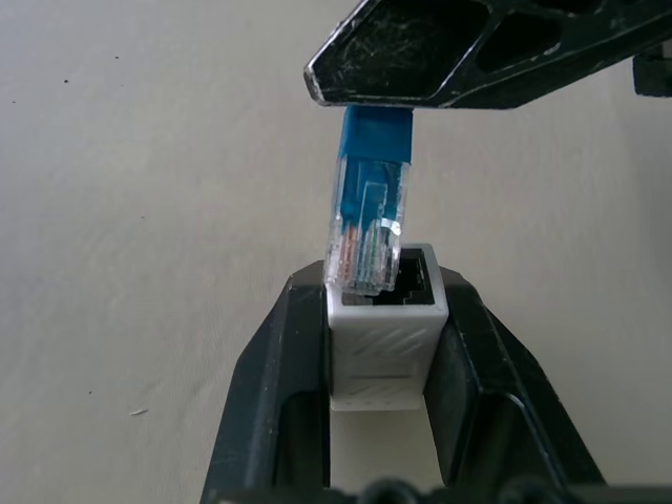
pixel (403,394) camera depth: 82 millimetres
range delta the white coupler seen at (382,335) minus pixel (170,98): -64 millimetres
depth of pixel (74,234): 109 millimetres
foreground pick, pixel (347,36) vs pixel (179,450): Pixel (347,36)
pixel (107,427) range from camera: 90 millimetres
